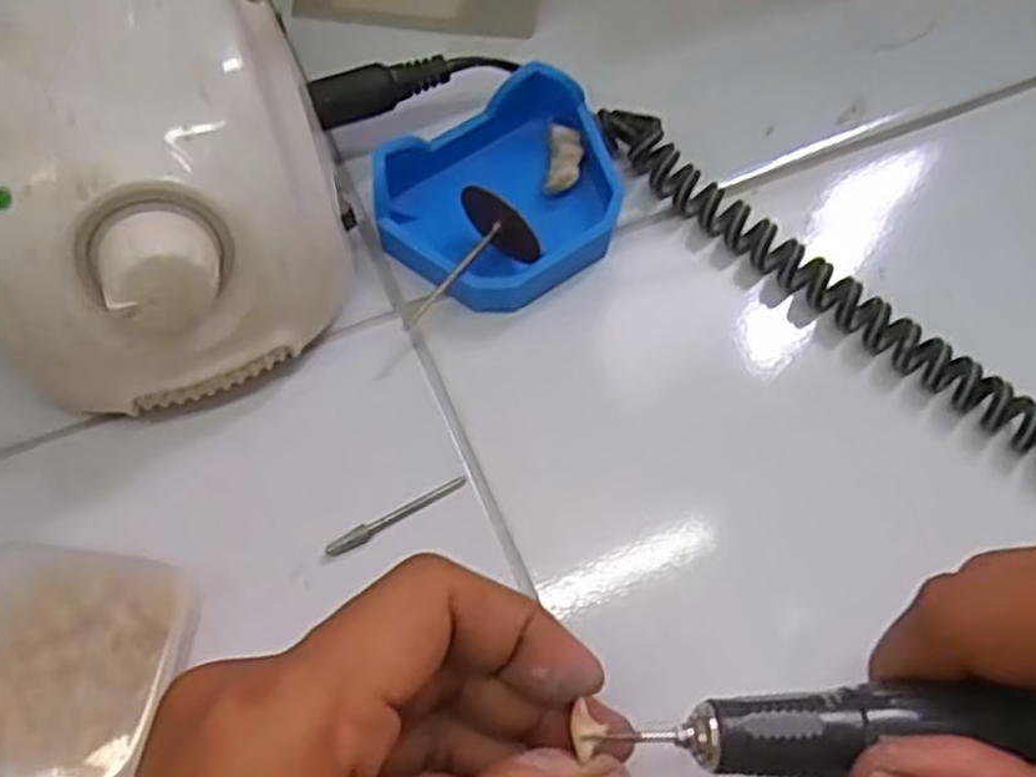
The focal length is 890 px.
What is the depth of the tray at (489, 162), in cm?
28.5
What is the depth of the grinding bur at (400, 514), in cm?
25.4
